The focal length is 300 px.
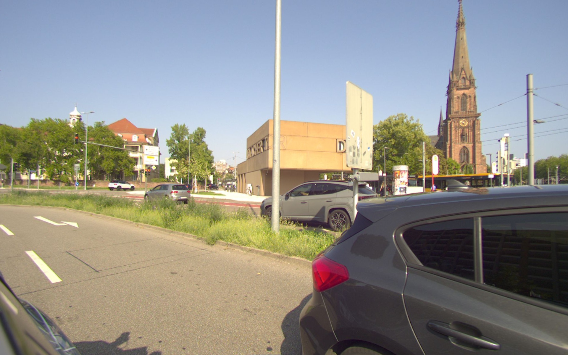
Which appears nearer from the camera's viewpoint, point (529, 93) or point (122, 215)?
point (122, 215)

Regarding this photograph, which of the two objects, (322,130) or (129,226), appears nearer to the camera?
(129,226)

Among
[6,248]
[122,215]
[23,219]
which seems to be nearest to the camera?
[6,248]

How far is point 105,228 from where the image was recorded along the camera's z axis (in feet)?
31.8

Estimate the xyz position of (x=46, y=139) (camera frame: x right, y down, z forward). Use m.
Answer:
(-61.40, -9.42, 77.67)

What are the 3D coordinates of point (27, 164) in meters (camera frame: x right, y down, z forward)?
(-56.21, -2.57, 65.70)

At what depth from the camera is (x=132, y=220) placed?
10.3m

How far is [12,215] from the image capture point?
44.3ft

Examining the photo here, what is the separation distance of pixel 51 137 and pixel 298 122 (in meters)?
81.0

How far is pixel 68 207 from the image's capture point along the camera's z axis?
15356 millimetres

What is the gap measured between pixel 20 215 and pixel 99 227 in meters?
7.14

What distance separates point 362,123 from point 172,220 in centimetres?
590

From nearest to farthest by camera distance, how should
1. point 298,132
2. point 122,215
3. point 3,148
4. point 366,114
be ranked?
1. point 366,114
2. point 122,215
3. point 298,132
4. point 3,148

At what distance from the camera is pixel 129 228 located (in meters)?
9.57

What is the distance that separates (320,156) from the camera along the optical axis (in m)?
30.4

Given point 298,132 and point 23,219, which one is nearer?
point 23,219

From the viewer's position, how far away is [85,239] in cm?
780

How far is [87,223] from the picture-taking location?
10794mm

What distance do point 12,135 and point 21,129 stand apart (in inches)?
122

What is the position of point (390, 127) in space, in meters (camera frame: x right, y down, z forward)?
(29.15, -12.57, 77.24)

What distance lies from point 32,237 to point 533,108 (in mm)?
21820

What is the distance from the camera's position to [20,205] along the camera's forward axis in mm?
17752

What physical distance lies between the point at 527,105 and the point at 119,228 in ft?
64.7
